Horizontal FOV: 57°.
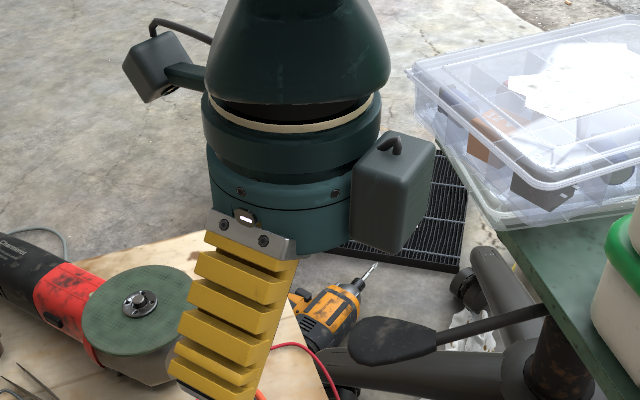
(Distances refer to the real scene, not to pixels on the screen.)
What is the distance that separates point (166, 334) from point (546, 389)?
0.362 metres

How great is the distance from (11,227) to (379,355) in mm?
825

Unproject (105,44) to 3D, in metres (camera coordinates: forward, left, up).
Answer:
(1.636, 0.593, 0.430)

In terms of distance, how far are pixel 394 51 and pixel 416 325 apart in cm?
115.8

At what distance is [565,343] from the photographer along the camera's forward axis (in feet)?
1.717

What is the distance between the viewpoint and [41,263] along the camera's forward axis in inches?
23.15

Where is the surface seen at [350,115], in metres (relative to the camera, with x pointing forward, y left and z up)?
(0.208, -0.011, 0.030)

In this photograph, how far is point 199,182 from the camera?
1.122 m

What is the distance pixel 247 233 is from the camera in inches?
9.03

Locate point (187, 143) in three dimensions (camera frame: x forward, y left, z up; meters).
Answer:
(1.229, 0.275, 0.117)

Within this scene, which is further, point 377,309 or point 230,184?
point 377,309

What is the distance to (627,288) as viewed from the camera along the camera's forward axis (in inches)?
13.61

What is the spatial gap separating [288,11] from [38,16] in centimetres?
191.9

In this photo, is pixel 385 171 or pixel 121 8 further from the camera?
pixel 121 8

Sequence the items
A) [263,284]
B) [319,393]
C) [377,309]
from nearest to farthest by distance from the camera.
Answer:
1. [263,284]
2. [319,393]
3. [377,309]

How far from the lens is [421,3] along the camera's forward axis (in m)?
1.777

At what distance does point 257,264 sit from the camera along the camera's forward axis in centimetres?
22.9

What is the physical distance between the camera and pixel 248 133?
0.676 feet

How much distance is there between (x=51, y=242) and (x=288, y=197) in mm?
910

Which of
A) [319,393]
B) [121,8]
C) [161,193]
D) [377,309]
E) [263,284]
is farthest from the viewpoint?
[121,8]

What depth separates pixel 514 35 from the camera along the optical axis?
157.4 centimetres

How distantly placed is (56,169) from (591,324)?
3.478 ft

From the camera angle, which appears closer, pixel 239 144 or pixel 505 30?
pixel 239 144
